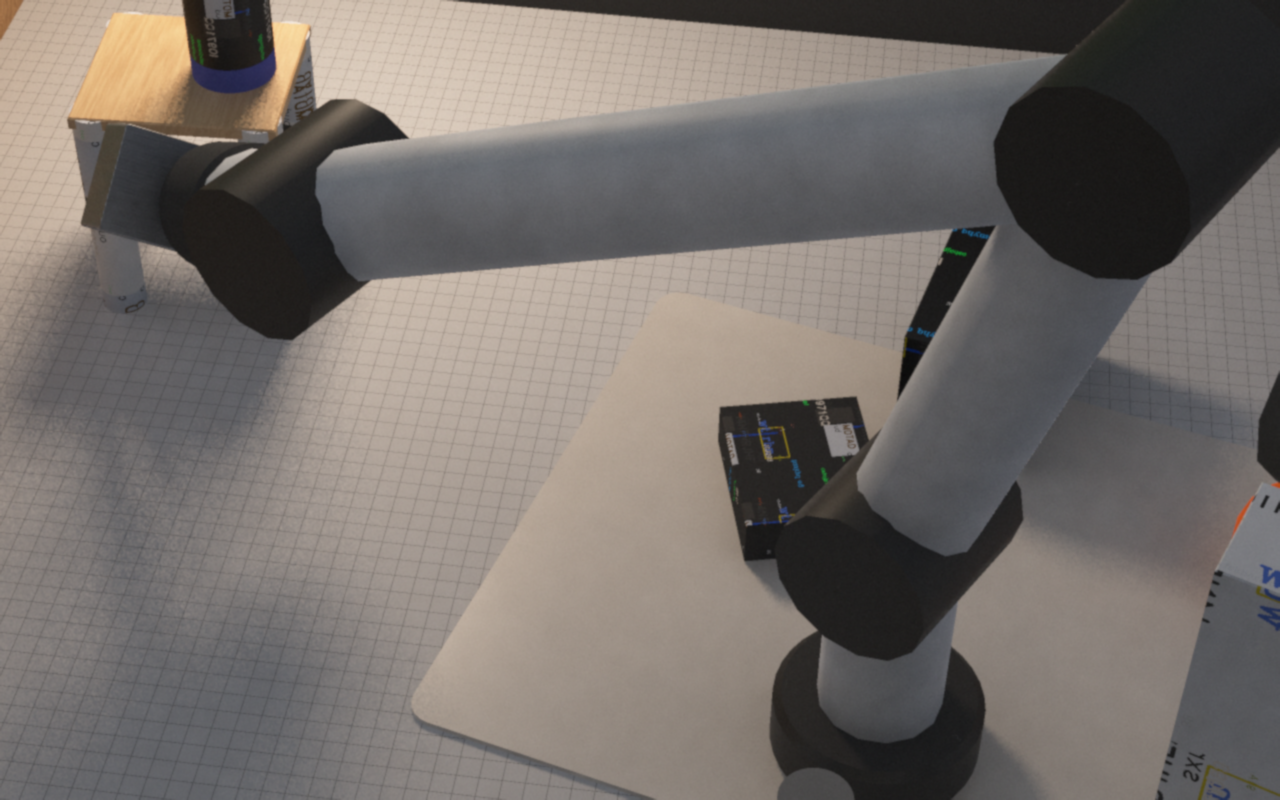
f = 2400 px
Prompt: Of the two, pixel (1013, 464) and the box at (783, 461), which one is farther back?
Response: box at (783, 461)

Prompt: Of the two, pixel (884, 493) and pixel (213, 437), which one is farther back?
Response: pixel (213, 437)

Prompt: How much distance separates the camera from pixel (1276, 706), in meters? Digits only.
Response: 1.04

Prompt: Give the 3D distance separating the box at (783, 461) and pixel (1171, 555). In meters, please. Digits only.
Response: 0.21

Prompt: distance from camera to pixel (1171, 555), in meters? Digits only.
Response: 1.25

